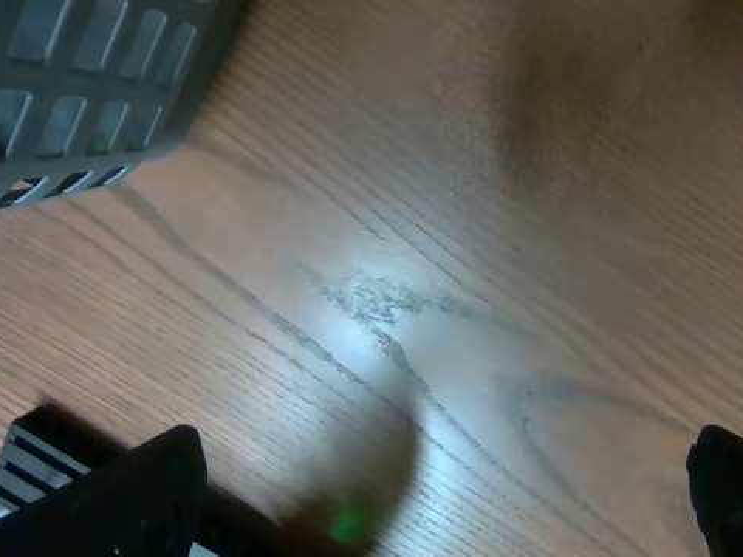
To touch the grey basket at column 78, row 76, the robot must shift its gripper 0.115 metres left, 0.061 metres up and 0.099 metres forward.
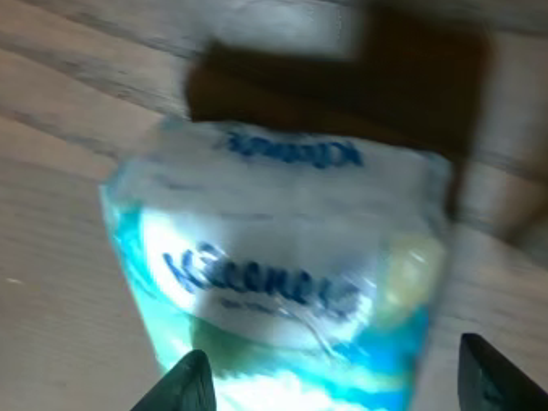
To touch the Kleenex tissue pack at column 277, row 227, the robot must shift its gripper 0.006 metres left, 0.034 metres up and 0.004 metres back.
